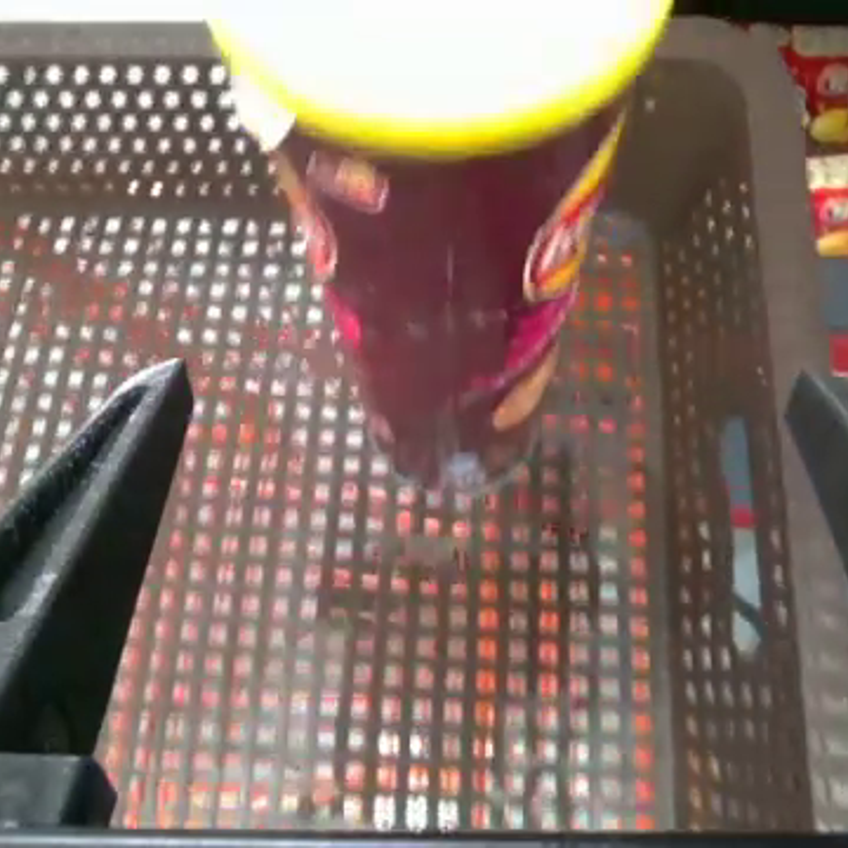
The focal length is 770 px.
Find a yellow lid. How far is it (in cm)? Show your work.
Location: (446, 78)
Opposite edges: (243, 78), (632, 78)
Size in the image = 632 - 243 = 389 px
Actual size ~ 5.6 cm
Depth = focal length * actual size / size in the image = 770 * 5.6 / 389 = 11.1 cm
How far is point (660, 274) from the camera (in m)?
0.321
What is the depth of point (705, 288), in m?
0.278
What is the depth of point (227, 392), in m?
0.319
